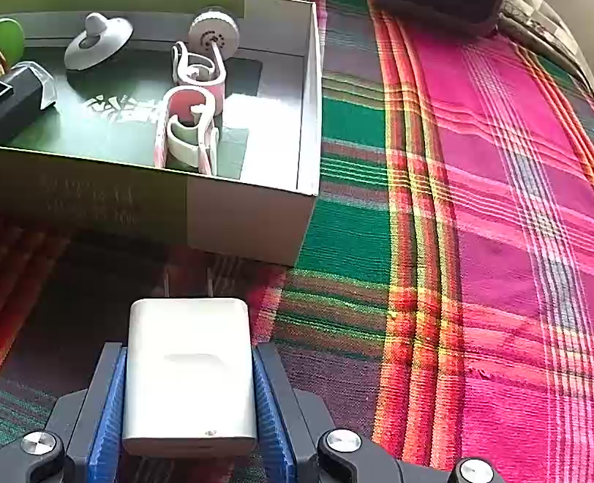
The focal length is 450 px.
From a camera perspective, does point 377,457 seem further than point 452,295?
No

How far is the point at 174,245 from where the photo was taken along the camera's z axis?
5.88 inches

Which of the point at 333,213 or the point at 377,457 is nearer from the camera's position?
the point at 377,457

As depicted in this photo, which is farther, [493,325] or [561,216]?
[561,216]

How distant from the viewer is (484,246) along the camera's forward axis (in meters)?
0.179

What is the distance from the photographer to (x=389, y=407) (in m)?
0.128

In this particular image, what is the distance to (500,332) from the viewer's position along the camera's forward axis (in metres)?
0.153

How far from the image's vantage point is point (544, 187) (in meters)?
0.219

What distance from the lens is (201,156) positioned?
15.6 centimetres

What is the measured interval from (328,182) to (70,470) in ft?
0.477

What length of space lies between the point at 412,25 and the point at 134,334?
1.062 ft

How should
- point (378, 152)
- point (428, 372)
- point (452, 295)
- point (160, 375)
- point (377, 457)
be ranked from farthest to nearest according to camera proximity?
point (378, 152), point (452, 295), point (428, 372), point (160, 375), point (377, 457)

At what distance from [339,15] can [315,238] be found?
0.740ft

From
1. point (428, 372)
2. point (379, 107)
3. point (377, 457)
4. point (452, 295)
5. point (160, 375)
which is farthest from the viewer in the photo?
point (379, 107)

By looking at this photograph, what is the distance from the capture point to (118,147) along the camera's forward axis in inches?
6.86

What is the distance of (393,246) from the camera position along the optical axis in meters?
0.169

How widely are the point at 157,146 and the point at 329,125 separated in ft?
0.294

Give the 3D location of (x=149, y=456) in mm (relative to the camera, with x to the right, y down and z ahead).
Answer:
(-34, 54, 99)

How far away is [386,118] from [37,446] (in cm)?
21.0

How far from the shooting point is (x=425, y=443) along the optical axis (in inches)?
4.84

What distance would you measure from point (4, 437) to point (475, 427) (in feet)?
0.466

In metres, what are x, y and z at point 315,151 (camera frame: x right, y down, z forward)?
(0.006, -0.028, 0.140)

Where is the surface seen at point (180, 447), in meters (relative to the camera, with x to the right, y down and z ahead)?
(-0.026, 0.049, 0.096)
